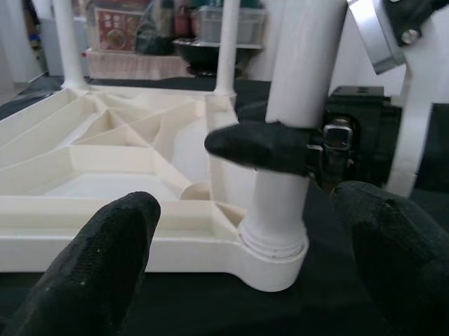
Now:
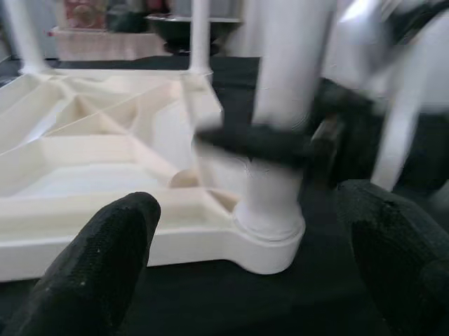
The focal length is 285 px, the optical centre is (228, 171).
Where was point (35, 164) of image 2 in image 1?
[64, 168]
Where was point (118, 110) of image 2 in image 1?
[142, 125]
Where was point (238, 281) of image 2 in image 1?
[239, 292]
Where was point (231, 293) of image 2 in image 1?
[232, 303]
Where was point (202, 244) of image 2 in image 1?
[208, 254]
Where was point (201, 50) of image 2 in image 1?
[225, 74]
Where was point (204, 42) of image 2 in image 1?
[230, 65]
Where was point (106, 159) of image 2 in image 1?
[128, 169]
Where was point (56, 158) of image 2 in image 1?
[83, 165]
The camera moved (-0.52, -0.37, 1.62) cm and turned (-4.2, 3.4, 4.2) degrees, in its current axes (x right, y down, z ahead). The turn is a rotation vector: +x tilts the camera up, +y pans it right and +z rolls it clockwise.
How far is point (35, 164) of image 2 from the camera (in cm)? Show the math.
Match in image 1: (64, 168)
Lens distortion: small
Without the rotation = (64, 168) rotated by (4.2, -3.4, -4.2) degrees = (40, 160)
Parallax in x = 40 - 35 = 5 px, too small to triangulate
Depth ~ 28.0 cm
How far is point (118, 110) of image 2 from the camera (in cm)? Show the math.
Match in image 1: (142, 125)
Lens distortion: small
Without the rotation = (142, 125) rotated by (4.2, -3.4, -4.2) degrees = (118, 109)
Parallax in y = 109 - 110 = -1 px, too small to triangulate
Depth ~ 40.6 cm
